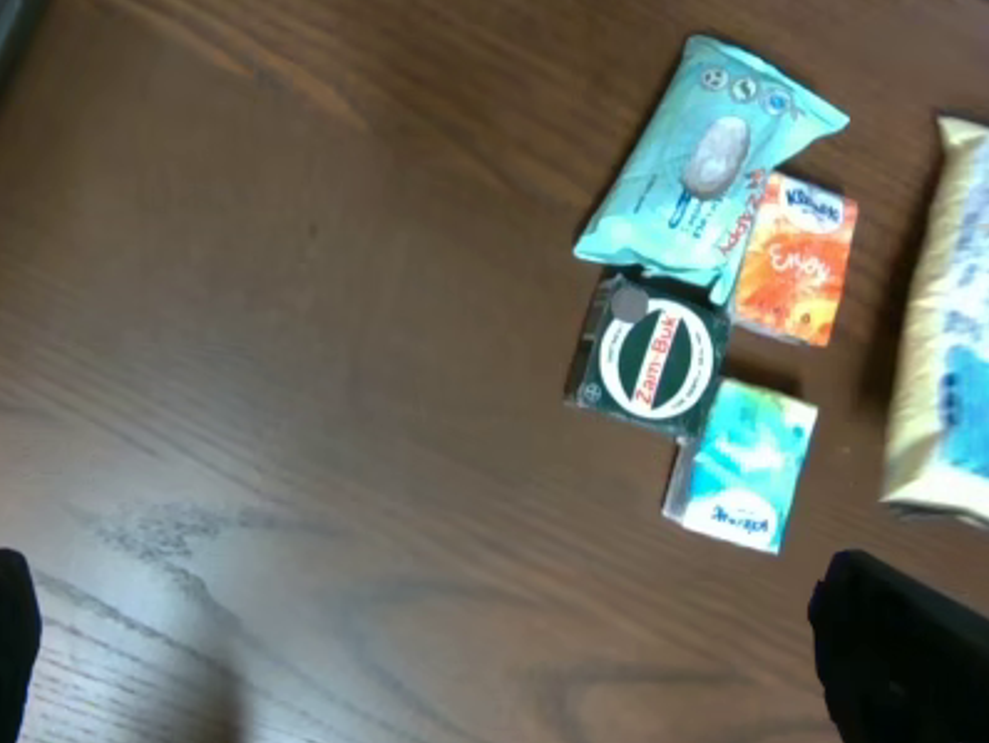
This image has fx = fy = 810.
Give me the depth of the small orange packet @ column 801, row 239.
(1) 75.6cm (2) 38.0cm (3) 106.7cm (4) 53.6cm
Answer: 2
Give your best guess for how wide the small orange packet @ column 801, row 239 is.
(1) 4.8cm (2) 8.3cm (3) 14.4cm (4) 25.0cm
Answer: 1
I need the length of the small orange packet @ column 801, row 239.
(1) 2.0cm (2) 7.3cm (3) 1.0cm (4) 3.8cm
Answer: 2
